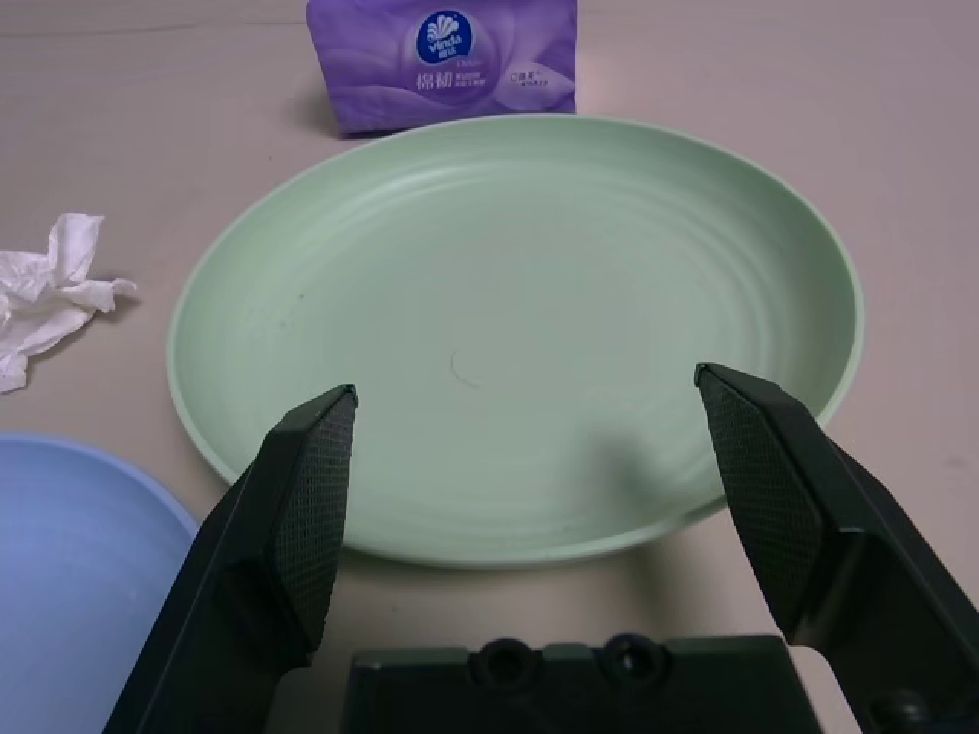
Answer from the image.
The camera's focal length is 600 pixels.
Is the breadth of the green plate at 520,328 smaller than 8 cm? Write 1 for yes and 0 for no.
0
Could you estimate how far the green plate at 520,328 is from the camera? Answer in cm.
roughly 20.4 cm
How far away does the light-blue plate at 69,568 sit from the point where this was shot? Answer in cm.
roughly 14.7 cm
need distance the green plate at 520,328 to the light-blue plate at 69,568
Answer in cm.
roughly 14.3 cm
